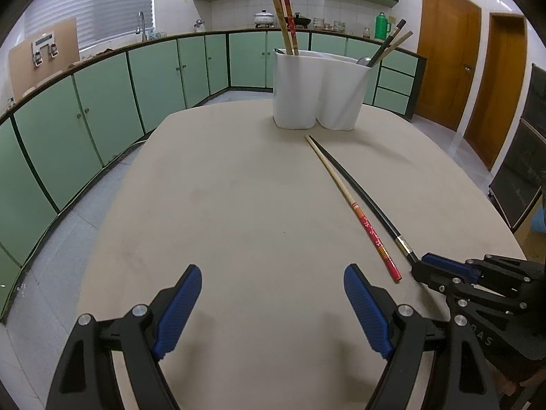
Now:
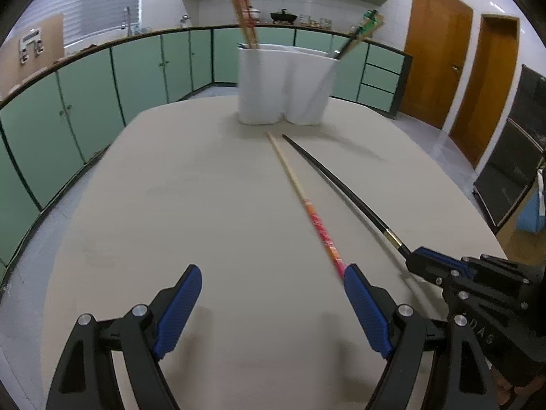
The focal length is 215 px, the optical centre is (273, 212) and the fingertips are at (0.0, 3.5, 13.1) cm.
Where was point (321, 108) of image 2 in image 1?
[355, 114]
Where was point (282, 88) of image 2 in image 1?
[318, 95]
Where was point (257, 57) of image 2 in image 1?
[296, 64]
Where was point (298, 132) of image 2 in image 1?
[334, 137]
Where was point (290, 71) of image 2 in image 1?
[326, 78]
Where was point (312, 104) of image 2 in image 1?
[345, 110]
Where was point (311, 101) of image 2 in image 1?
[345, 107]
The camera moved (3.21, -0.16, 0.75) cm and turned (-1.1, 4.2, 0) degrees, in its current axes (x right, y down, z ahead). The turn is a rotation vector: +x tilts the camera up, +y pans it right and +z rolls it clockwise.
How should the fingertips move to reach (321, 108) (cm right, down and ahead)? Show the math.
Match in image 1: (355, 114)
Lens distortion: too large to triangulate
Estimated depth ≈ 29.8 cm
Right of the camera ≈ 7.4 cm
Down from the camera ≈ -16.1 cm
From the fingertips = (right, down, depth) - fingertips = (7.4, -16.1, 29.8) - (0.0, 3.5, 13.1) = (7.4, -19.6, 16.7) cm
Would the fingertips close on that exact spot? no
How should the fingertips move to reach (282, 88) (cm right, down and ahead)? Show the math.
Match in image 1: (318, 95)
Lens distortion: too large to triangulate
Estimated depth ≈ 26.5 cm
Right of the camera ≈ 1.2 cm
Down from the camera ≈ -17.3 cm
From the fingertips = (right, down, depth) - fingertips = (1.2, -17.3, 26.5) - (0.0, 3.5, 13.1) = (1.2, -20.8, 13.4) cm
Would the fingertips close on that exact spot? no
